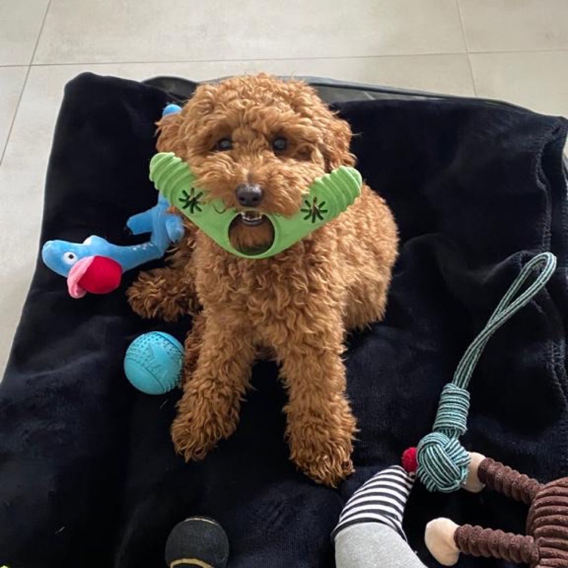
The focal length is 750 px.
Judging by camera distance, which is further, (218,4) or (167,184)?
(218,4)

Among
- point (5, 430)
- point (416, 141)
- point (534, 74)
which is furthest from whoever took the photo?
point (534, 74)

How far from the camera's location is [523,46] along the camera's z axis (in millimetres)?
2049

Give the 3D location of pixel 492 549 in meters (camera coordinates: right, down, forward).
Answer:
(0.26, 0.34, 0.96)

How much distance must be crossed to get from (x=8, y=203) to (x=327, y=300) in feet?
3.42

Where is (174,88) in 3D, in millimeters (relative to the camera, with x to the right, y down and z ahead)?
(-244, -433, 1669)

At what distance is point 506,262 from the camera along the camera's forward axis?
4.24ft

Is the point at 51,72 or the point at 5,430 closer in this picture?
the point at 5,430

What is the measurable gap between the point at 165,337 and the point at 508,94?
1.17 meters

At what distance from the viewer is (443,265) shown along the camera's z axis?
145 cm

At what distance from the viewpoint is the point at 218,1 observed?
224 cm

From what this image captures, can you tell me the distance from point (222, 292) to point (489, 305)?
20.4 inches

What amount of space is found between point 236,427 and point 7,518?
1.21ft

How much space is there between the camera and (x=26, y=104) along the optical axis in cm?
198

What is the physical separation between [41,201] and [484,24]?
51.0 inches

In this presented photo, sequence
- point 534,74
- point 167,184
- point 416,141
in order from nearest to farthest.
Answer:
point 167,184, point 416,141, point 534,74

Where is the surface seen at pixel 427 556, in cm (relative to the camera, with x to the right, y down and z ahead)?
(21, 39, 109)

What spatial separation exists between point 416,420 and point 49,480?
60cm

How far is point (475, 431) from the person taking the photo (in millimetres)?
1235

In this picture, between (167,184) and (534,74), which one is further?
(534,74)

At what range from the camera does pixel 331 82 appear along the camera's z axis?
1654 mm

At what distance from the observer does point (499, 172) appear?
1.39 m

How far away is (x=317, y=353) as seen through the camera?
1.09 meters
